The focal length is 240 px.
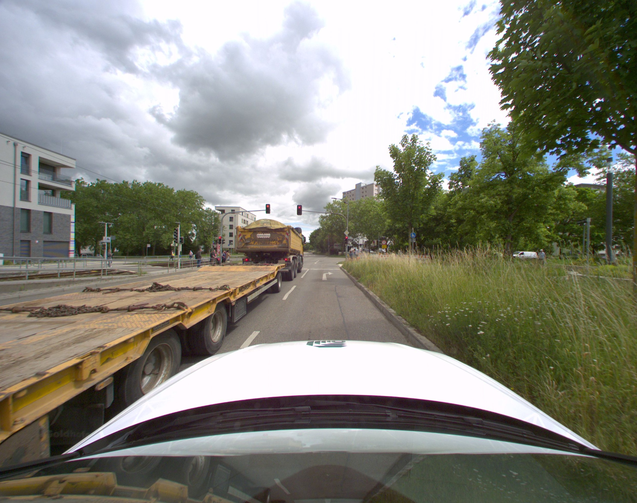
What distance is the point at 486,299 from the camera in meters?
3.64

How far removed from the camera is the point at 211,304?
3.37 meters

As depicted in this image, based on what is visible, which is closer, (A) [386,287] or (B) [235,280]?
(B) [235,280]

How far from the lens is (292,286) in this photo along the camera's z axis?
33.9ft

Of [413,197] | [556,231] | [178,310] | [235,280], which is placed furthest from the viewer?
[556,231]

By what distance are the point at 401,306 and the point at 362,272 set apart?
6221 mm

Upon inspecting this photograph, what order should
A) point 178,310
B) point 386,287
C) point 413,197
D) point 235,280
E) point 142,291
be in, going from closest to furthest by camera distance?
point 178,310 → point 142,291 → point 235,280 → point 386,287 → point 413,197

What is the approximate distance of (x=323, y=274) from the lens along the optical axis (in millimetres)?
15594

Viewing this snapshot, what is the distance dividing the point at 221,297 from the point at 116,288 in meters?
1.87

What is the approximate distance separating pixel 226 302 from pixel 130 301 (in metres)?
1.35

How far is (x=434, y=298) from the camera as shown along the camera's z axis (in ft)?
15.8

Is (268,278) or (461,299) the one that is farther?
(268,278)

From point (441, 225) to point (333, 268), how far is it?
14.8m

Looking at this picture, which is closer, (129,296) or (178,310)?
(178,310)

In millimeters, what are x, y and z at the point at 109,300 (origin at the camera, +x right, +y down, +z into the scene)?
(-2740, 646, 3064)

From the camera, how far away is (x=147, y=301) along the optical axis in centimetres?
301

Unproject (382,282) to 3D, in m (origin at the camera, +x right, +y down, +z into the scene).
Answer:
(1.95, 1.04, 7.83)

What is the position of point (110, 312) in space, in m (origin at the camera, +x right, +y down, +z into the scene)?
(-2.23, 0.64, 2.50)

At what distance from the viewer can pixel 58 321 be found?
2172mm

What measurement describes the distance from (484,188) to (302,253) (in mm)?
14987

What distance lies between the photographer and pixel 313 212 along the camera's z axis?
82.8 ft

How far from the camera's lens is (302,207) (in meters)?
24.8

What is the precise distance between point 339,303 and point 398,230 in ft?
87.6
